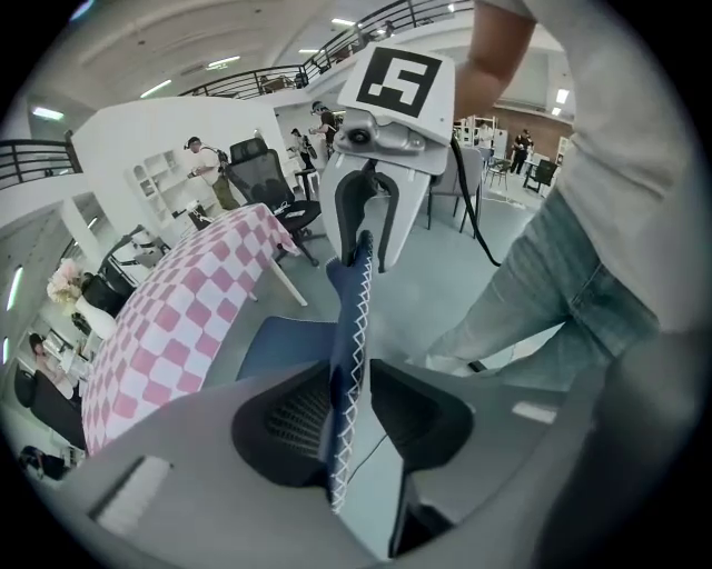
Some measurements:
Question: Figure out whether the surface at (x=251, y=216) or the surface at (x=453, y=267) is nearer the camera.
Answer: The surface at (x=251, y=216).

Question: what's the real distance the surface at (x=251, y=216) to the surface at (x=238, y=343)
Answer: 95.0 centimetres.

Question: Find the distance between the surface at (x=309, y=305) and the surface at (x=453, y=267).
Answer: 114.6 centimetres.

Question: Along the viewing direction, how far away is the surface at (x=309, y=305)?
Answer: 118.8 centimetres.

Question: What's the depth to the surface at (x=238, y=343)?
Answer: 106.9 centimetres.

